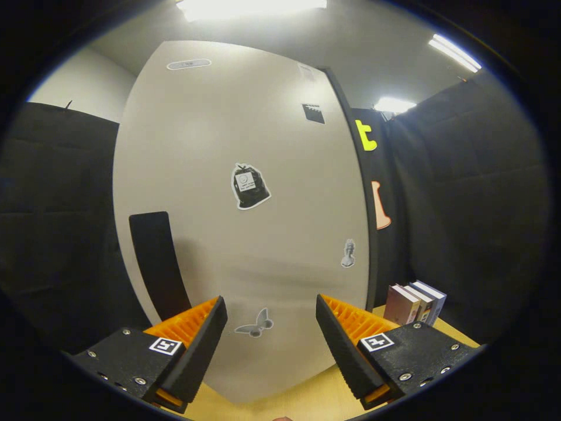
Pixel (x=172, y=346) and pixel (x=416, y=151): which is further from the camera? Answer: pixel (x=416, y=151)
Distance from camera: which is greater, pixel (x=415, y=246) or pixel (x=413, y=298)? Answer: pixel (x=415, y=246)
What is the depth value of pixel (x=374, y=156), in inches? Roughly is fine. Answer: 39in
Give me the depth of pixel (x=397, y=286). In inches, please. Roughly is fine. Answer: 19in
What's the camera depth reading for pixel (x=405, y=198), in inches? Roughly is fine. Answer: 36in
